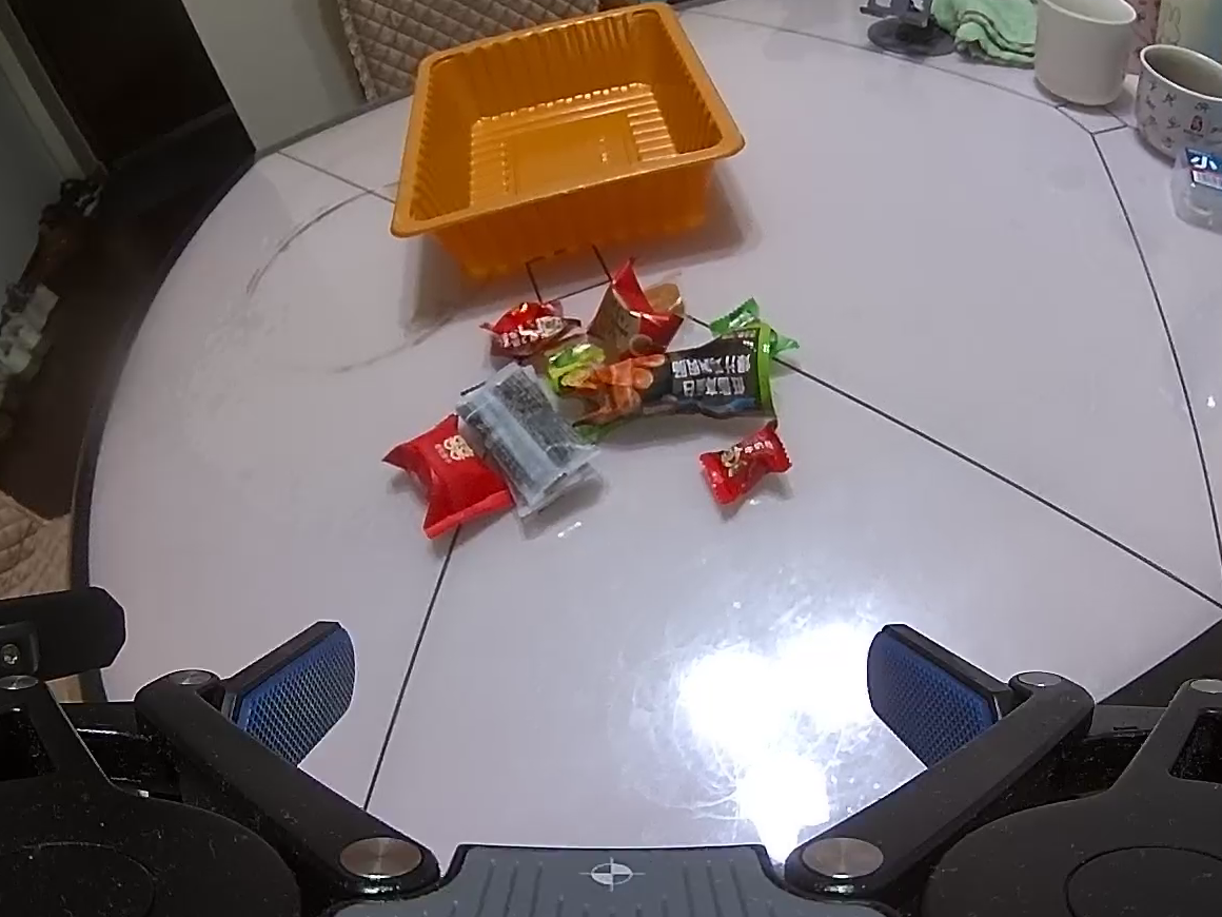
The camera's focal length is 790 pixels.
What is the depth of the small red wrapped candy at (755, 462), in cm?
36.7
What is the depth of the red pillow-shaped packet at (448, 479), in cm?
39.9
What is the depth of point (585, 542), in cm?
37.2
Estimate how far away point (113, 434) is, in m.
0.50
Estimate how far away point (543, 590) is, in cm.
36.0
